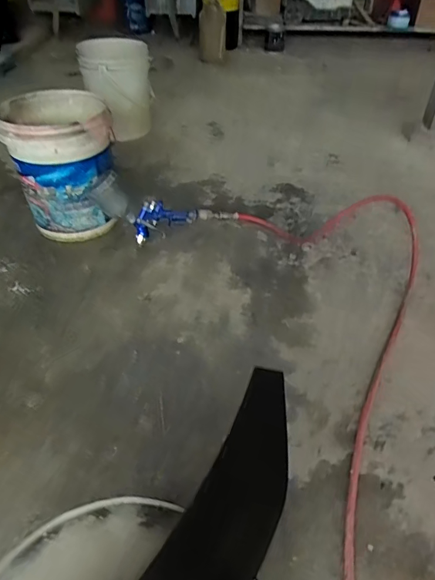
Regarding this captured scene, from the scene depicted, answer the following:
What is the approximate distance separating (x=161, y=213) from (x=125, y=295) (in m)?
0.285

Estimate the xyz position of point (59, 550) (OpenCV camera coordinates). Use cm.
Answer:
(-14.4, 23.9, 38.9)

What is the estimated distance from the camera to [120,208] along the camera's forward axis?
1161 mm

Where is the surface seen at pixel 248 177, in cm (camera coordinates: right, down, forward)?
(12.3, -45.2, 171.7)

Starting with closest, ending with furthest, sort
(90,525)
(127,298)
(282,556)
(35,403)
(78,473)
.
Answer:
(90,525)
(282,556)
(78,473)
(35,403)
(127,298)

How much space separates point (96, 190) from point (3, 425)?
0.606 m

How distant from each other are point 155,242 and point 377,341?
0.672 m

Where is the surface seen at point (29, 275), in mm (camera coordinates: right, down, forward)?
(-481, -36, 1096)

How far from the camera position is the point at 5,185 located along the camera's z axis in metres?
1.467

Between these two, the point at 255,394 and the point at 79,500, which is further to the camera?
the point at 79,500

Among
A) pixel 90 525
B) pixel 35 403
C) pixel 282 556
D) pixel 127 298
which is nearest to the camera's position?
pixel 90 525

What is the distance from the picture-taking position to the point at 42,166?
43.78 inches

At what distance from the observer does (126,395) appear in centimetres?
90.6

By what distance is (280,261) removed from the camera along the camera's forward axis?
48.55 inches

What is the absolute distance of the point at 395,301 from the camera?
111.6 cm

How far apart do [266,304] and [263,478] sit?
72.7 centimetres

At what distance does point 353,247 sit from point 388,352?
398 mm

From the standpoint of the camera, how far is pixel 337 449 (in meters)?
0.802

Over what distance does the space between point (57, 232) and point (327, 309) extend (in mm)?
792

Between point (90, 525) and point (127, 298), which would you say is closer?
point (90, 525)

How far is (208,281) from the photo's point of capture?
1.137 metres

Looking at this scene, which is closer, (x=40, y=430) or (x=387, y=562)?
(x=387, y=562)

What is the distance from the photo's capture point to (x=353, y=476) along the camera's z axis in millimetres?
771
